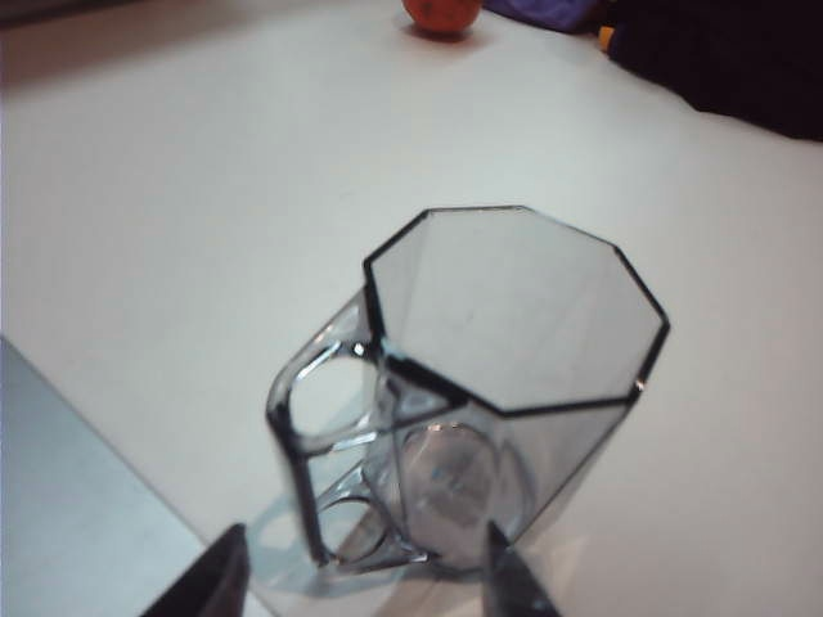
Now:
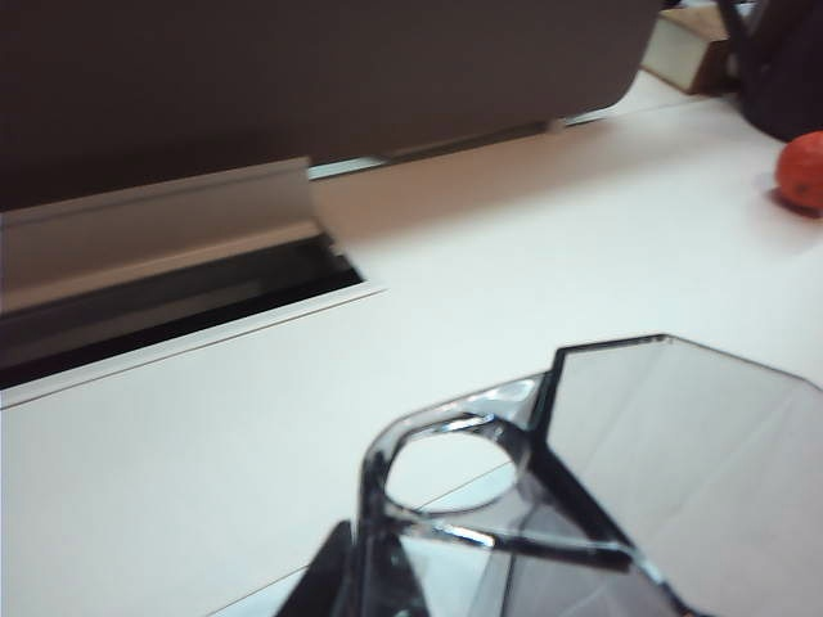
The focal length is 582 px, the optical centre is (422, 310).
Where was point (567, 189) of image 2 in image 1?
[159, 50]
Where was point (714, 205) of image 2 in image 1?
[342, 44]
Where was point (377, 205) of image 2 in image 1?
out of view
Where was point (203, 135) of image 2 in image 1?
out of view
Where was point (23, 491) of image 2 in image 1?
out of view
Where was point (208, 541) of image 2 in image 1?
out of view
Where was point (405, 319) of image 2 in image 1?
out of view
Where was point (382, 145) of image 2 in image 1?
out of view
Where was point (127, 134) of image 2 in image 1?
out of view
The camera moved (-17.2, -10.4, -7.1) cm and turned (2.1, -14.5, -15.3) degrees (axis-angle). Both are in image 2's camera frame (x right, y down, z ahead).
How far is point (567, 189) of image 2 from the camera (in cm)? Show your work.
In image 1: (159, 50)
Lens distortion: small
With the camera's turn undone = (159, 50) rotated by (-2.1, 14.5, 15.3) degrees = (389, 53)
Parallax in x = 389 − 567 = -178 px
Pixels from centre = 389 − 422 = -33 px
Depth = (focal length × move right − pixels from centre × move ahead) / parallax = (582 × (-17.2) − (-33) × (-7.1)) / (-178) = (-10010.4 − 234.3) / (-178) = -10244.7 / (-178) = 57.6 cm
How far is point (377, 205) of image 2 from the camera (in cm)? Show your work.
In image 1: out of view, so can't triangulate
Depth ≈ 52.7 cm
